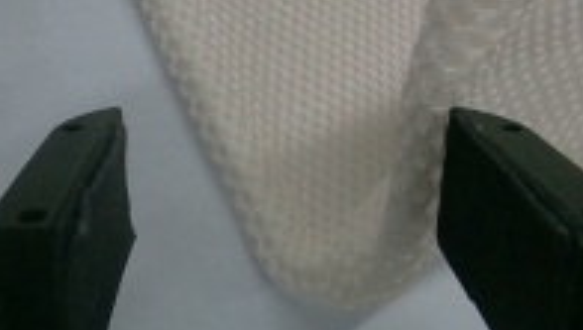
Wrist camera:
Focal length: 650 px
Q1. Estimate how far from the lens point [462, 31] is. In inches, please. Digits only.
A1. 5.0

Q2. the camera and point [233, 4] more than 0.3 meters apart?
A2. No

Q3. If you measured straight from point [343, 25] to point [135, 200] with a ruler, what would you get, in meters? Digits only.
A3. 0.086

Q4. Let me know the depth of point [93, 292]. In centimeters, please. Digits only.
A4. 8.2

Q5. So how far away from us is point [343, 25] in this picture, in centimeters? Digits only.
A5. 19.9

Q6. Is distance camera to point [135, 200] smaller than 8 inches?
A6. Yes

